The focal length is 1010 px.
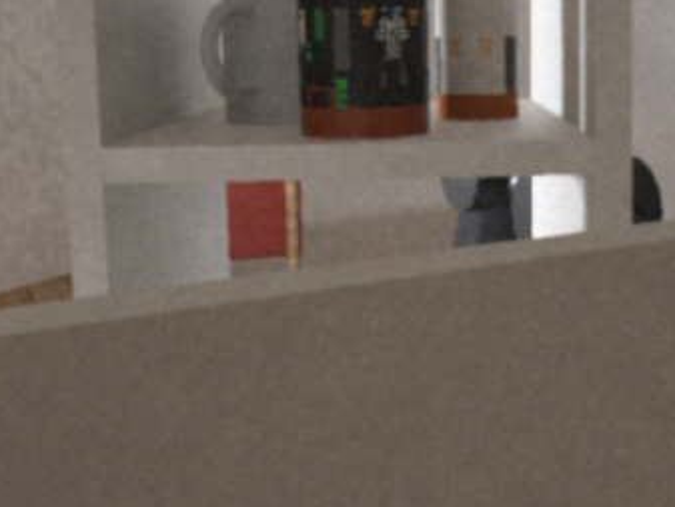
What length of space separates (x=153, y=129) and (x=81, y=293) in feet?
0.37

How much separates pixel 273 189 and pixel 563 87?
1.73m

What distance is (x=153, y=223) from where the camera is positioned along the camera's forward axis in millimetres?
566

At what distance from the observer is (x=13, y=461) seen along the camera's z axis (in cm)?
19.6

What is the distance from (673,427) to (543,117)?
342 millimetres

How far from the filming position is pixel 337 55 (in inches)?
18.74

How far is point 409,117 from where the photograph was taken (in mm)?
487

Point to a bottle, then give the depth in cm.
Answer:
(363, 13), 46.9 cm

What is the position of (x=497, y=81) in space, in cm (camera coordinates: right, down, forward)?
(9.1, -9.8, 56.0)

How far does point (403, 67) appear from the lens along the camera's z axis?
48.0 cm

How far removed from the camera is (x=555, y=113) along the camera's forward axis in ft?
1.95

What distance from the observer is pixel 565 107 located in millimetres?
551

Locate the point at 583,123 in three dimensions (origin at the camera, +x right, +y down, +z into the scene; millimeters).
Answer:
(122, -65, 489)

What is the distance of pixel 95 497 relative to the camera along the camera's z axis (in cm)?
20.3
